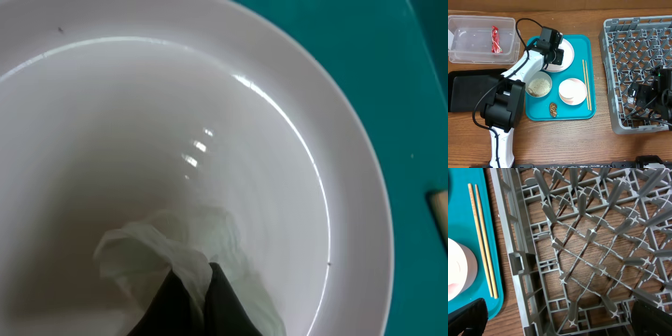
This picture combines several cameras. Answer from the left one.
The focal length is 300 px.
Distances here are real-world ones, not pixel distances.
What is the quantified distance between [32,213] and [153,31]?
0.081m

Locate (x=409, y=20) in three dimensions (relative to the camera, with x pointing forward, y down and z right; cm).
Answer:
(15.4, -7.1, 8.9)

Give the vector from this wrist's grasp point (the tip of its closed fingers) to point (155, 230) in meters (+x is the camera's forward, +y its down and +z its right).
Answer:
(0.019, -0.010, -0.017)

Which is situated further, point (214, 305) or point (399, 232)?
point (399, 232)

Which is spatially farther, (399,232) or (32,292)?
(399,232)

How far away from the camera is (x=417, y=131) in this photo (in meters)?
0.149

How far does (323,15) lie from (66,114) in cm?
12.1

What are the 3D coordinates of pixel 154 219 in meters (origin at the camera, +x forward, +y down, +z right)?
(0.116, 0.020, -0.027)

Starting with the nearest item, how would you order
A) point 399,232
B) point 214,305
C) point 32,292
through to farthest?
point 214,305 → point 32,292 → point 399,232

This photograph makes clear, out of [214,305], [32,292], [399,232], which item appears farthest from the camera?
[399,232]

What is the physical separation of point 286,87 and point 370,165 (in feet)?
0.141

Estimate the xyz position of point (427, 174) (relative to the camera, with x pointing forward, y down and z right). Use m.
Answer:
(0.149, 0.003, 0.095)

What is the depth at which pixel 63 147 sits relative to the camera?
0.360 feet

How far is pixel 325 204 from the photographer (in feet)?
0.427

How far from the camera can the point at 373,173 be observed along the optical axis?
4.67 inches

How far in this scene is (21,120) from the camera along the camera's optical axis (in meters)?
0.105

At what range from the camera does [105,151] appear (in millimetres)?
112

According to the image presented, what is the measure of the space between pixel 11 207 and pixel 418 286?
175 millimetres

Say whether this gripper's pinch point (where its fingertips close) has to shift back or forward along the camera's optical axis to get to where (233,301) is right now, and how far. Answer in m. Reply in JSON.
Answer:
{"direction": "back", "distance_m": 0.027}

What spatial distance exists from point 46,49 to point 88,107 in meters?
0.024

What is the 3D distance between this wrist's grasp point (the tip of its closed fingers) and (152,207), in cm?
3.3

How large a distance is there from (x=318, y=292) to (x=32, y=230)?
114 mm

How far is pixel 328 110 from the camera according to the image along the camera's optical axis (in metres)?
0.120

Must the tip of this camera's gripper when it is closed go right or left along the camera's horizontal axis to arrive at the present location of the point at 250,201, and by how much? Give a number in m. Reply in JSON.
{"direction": "right", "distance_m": 0.020}

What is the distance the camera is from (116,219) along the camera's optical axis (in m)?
0.112

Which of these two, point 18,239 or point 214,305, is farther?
point 18,239

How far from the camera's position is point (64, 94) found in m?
0.108
